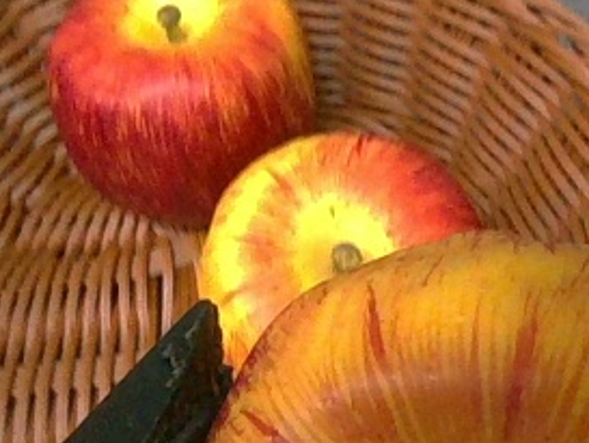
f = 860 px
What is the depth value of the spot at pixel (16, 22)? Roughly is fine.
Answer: approximately 10 in
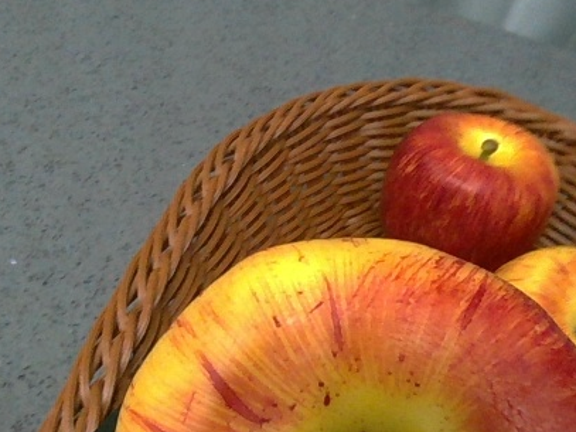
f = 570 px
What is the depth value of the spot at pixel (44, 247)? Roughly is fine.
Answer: approximately 10 in
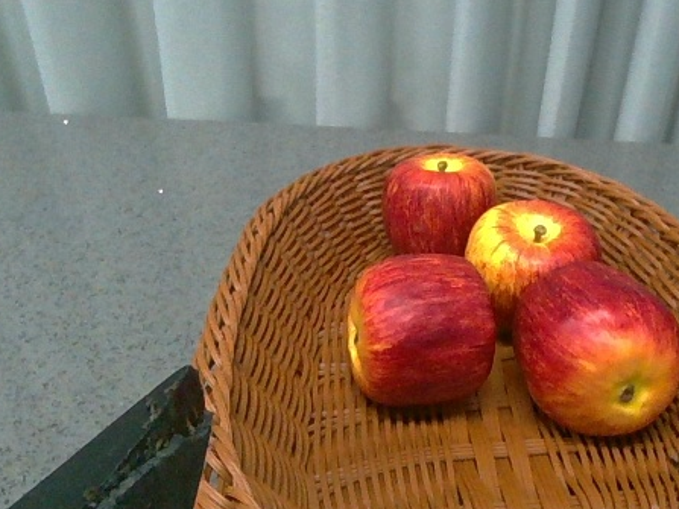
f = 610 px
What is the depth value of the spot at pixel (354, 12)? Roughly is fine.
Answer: approximately 24 in
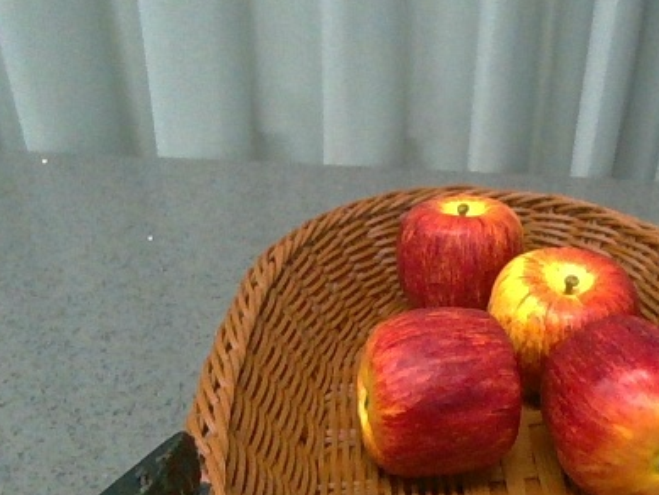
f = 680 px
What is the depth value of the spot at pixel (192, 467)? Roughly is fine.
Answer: approximately 4 in
